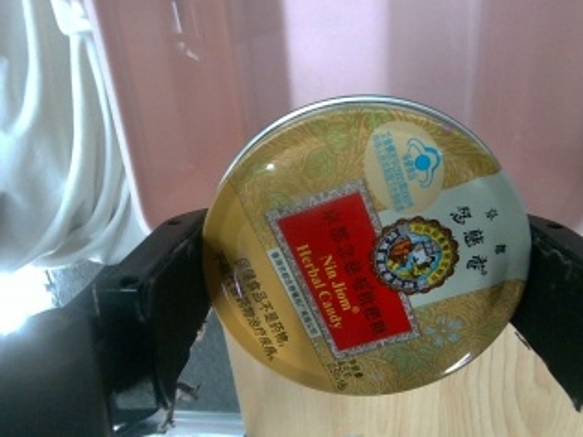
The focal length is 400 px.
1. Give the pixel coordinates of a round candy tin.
(368, 244)
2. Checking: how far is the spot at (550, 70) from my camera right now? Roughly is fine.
The distance from the camera to the spot at (550, 70) is 0.21 m.
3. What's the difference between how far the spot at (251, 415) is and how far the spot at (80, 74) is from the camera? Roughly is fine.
The depth gap between the spot at (80, 74) and the farther spot at (251, 415) is 0.11 m.
